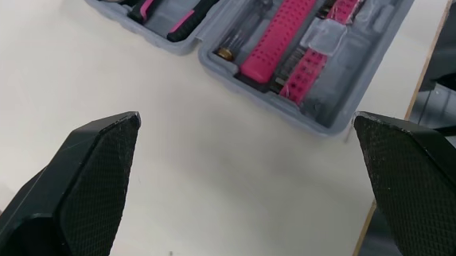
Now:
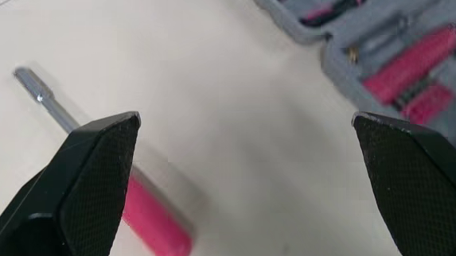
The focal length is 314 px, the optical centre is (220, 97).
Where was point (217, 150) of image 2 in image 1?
hidden
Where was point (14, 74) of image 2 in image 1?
out of view
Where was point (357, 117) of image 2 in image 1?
on the gripper
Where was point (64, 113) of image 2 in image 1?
out of view
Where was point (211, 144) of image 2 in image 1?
hidden
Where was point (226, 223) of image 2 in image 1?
hidden
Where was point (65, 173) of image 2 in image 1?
on the gripper
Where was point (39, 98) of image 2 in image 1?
out of view
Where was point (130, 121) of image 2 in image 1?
on the gripper
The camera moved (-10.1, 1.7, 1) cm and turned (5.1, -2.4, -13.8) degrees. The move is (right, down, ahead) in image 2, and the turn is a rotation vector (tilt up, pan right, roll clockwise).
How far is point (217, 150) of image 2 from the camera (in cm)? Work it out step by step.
Match in image 1: hidden, so can't triangulate
Estimated depth ~ 21.3 cm
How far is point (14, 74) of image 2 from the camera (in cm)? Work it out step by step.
Match in image 1: out of view, so can't triangulate
Estimated depth ~ 22.9 cm
